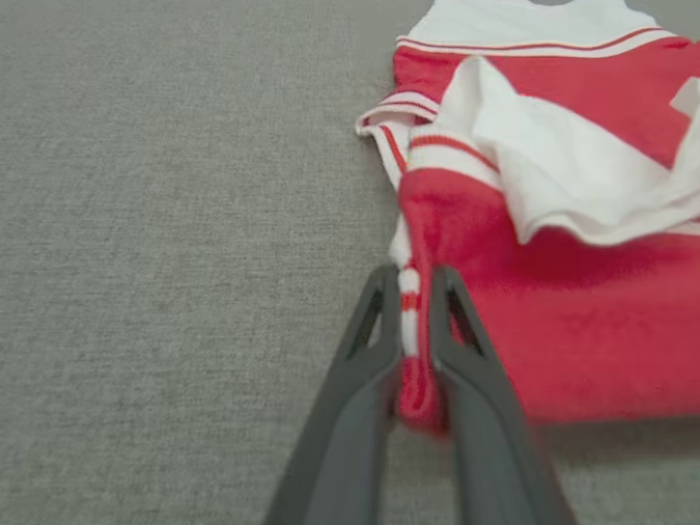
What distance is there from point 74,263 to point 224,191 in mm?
52

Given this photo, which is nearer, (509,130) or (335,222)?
(509,130)

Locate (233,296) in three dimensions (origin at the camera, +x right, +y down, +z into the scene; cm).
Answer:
(-3.4, 1.0, 16.1)

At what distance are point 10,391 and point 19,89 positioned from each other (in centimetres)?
16.1

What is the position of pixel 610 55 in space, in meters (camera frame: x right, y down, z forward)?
(0.133, -0.106, 0.241)

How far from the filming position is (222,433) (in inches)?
5.33

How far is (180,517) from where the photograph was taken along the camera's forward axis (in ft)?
0.408

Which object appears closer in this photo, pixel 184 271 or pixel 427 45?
pixel 184 271

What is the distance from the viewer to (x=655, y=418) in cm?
13.0

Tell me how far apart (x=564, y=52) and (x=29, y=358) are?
254 mm

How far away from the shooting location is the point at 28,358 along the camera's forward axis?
0.151 m

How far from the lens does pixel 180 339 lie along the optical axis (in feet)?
0.498

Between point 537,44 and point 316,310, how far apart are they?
19.4 centimetres

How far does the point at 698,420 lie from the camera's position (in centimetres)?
12.8

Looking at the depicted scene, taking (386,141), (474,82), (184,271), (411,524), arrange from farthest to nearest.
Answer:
(386,141), (184,271), (474,82), (411,524)

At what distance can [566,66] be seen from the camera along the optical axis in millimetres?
234

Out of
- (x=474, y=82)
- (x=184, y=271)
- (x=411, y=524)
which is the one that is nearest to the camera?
(x=411, y=524)

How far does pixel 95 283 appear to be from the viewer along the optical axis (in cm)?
16.6

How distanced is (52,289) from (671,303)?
177 millimetres

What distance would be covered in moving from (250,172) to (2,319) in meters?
0.088

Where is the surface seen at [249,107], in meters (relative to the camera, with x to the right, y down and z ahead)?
(-0.042, -0.067, 0.227)

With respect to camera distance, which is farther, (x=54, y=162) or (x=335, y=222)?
(x=54, y=162)

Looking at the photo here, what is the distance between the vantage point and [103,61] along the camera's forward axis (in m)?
0.261
